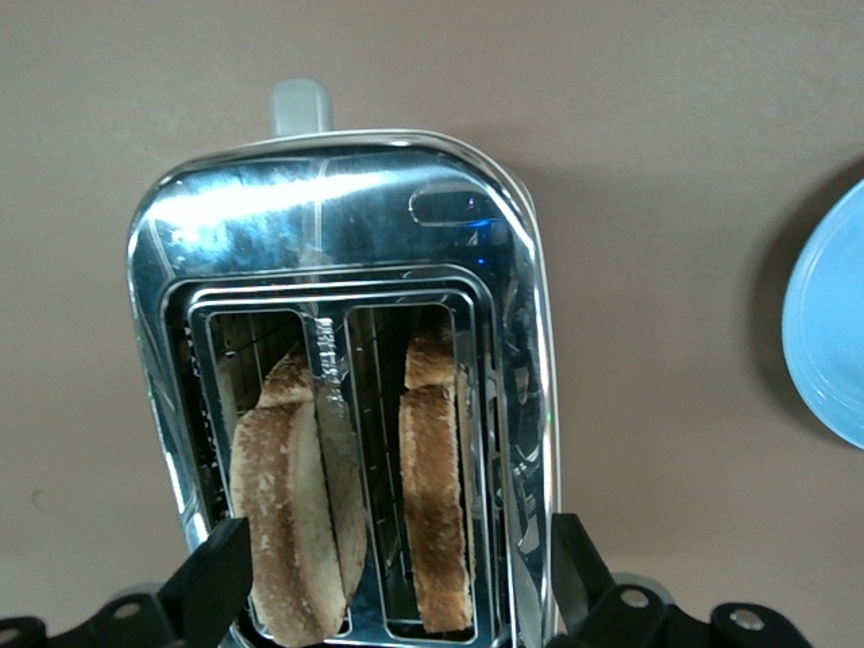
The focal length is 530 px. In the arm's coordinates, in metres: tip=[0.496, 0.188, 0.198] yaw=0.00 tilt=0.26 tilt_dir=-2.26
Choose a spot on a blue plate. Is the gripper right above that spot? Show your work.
Blue plate: pixel (824, 309)
Going straight down, the gripper lands at: (403, 527)
Error right in the picture ~ 0.215 m
Error up in the picture ~ 0.025 m
Picture right, in the arm's axes = (cos(yaw), sin(yaw)) = (cos(0.00), sin(0.00)) = (1.000, 0.000)
Picture up, in the arm's axes = (-sin(yaw), cos(yaw)) = (0.000, 1.000)
Move = error right * picture right + error up * picture up = 0.215 * (1.000, 0.000) + 0.025 * (0.000, 1.000) = (0.215, 0.025) m
Goal = tip + move = (0.496, 0.188) + (0.215, 0.025) = (0.711, 0.213) m
Length of the move = sqrt(0.215**2 + 0.025**2) = 0.216 m
Lined up (within 0.02 m)? 0.216 >= 0.02, so no
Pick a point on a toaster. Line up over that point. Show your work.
Toaster: pixel (316, 242)
Going straight down, the gripper lands at: (403, 527)
Error right in the picture ~ -0.031 m
Error up in the picture ~ 0.086 m
Picture right, in the arm's axes = (cos(yaw), sin(yaw)) = (cos(0.00), sin(0.00)) = (1.000, 0.000)
Picture up, in the arm's axes = (-sin(yaw), cos(yaw)) = (0.000, 1.000)
Move = error right * picture right + error up * picture up = -0.031 * (1.000, 0.000) + 0.086 * (0.000, 1.000) = (-0.031, 0.086) m
Goal = tip + move = (0.496, 0.188) + (-0.031, 0.086) = (0.465, 0.274) m
Length of the move = sqrt((-0.031)**2 + 0.086**2) = 0.091 m
Lined up before moving (within 0.02 m)? 0.091 >= 0.02, so no
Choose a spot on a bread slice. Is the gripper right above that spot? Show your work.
Bread slice: pixel (427, 408)
Going straight down, the gripper lands at: (403, 527)
Error right in the picture ~ 0.007 m
Error up in the picture ~ 0.036 m
Picture right, in the arm's axes = (cos(yaw), sin(yaw)) = (cos(0.00), sin(0.00)) = (1.000, 0.000)
Picture up, in the arm's axes = (-sin(yaw), cos(yaw)) = (0.000, 1.000)
Move = error right * picture right + error up * picture up = 0.007 * (1.000, 0.000) + 0.036 * (0.000, 1.000) = (0.007, 0.036) m
Goal = tip + move = (0.496, 0.188) + (0.007, 0.036) = (0.503, 0.224) m
Length of the move = sqrt(0.007**2 + 0.036**2) = 0.037 m
Lined up (within 0.02 m)? 0.037 >= 0.02, so no
